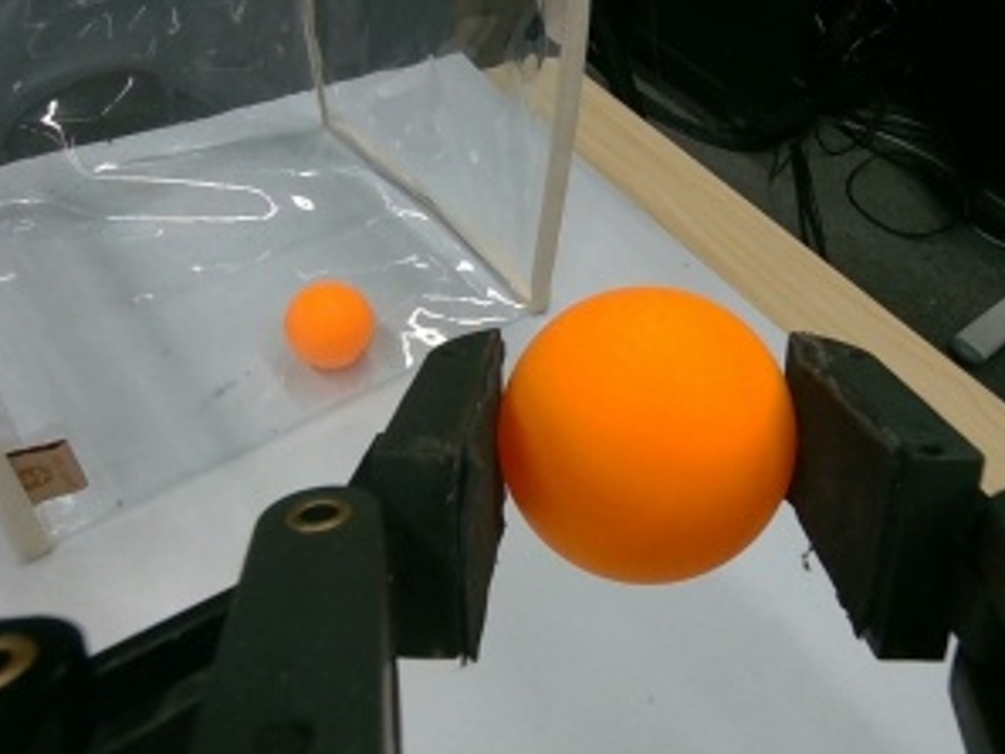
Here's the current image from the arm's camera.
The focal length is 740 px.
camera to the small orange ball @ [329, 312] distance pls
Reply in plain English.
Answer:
It's 0.329 meters away.
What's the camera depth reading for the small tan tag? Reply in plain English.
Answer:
Around 0.252 meters.
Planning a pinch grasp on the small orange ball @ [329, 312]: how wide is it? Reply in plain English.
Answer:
That'd be about 0.039 meters.
